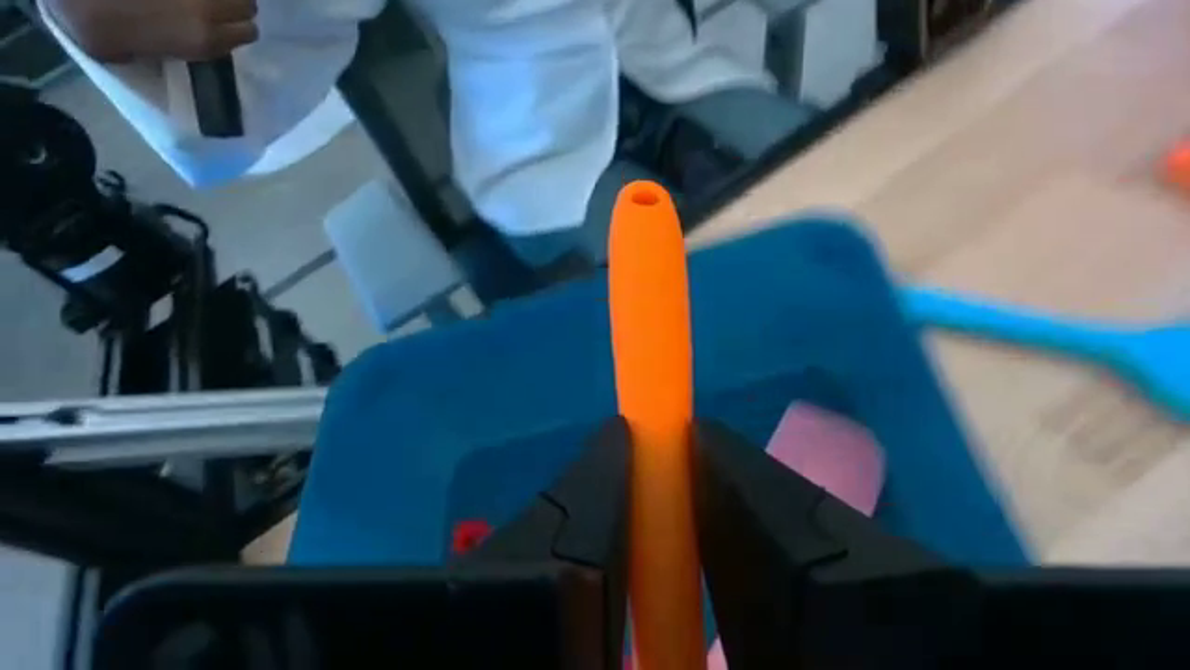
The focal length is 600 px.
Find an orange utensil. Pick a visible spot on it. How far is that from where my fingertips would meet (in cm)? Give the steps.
Where the fingertips would meet: at (657, 440), depth ≈ 10.9 cm
Orange utensil: at (649, 354), depth ≈ 10.0 cm
Forward = object depth - fingertip depth = 10.0 - 10.9 = -0.9 cm
Right of the fingertips ≈ -0.2 cm
Down from the fingertips ≈ -1.6 cm
Distance = √(forward² + right² + down²) = √((-0.9)² + (-0.2)² + (-1.6)²) = 1.8 cm
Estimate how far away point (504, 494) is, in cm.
23.9
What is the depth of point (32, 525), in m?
0.206
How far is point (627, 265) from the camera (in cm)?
10.5
